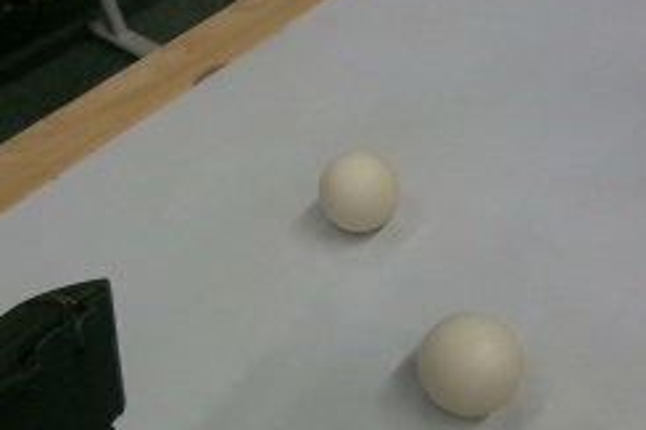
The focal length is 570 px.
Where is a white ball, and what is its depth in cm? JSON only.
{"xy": [470, 354], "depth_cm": 20.8}
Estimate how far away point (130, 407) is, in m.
0.246
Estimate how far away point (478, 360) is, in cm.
20.7
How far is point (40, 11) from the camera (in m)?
1.887
